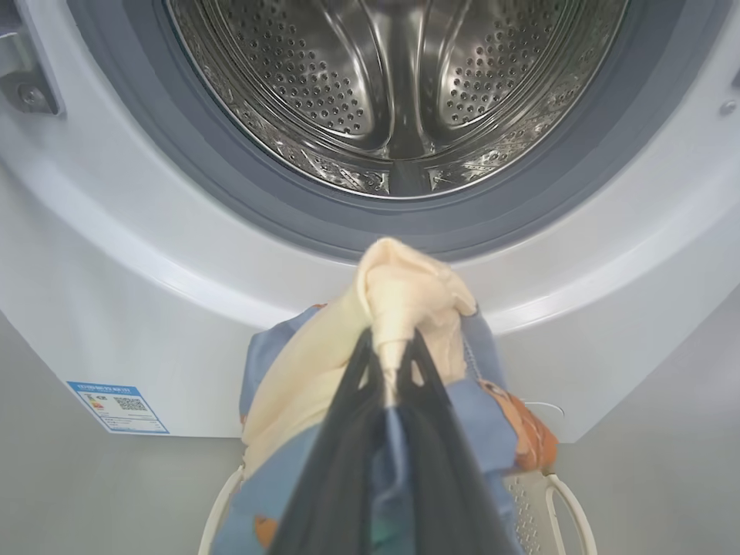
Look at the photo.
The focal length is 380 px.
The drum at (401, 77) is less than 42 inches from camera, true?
Yep

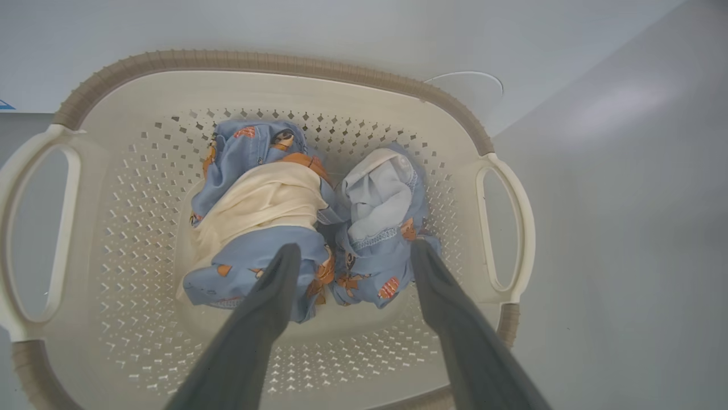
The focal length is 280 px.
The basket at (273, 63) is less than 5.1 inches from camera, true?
Nope

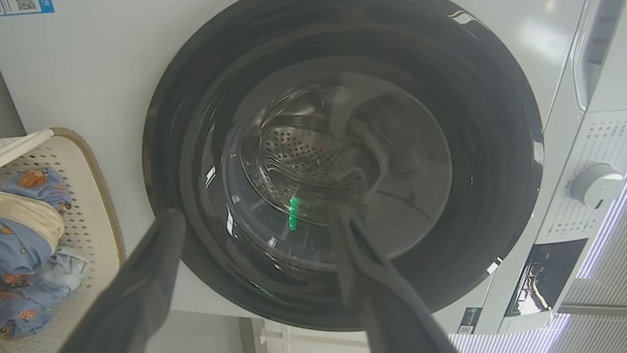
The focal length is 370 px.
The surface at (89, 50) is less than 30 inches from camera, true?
Yep

